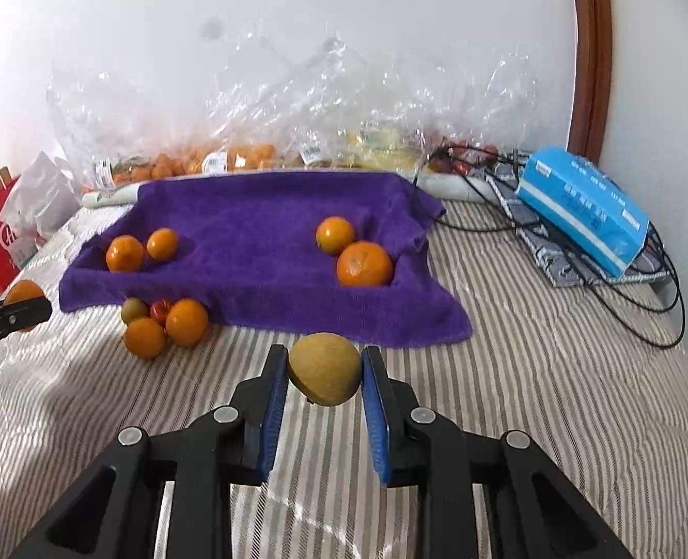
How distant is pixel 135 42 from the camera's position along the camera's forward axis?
37.0cm

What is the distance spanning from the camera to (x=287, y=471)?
155mm

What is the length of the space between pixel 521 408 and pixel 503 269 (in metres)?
0.143

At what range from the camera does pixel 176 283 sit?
0.226 m

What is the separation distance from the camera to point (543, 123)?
456mm

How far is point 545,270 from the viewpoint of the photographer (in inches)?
10.40

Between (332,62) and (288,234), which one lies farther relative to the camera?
(332,62)

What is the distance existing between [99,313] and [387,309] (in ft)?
0.905

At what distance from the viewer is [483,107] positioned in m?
0.400

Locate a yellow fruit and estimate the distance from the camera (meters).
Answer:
(325, 370), 0.108 meters

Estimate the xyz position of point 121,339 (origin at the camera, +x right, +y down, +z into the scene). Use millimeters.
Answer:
(-193, 54, 225)

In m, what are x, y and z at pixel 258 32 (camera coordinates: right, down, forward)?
(-0.132, -0.398, 0.387)

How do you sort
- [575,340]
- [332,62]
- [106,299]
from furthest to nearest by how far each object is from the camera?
[332,62] → [106,299] → [575,340]

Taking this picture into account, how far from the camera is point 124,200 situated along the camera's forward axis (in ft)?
1.391

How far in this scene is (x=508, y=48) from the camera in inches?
14.88

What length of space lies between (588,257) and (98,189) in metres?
0.709

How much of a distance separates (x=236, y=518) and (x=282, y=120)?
0.479 metres

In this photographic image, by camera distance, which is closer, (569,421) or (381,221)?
(569,421)
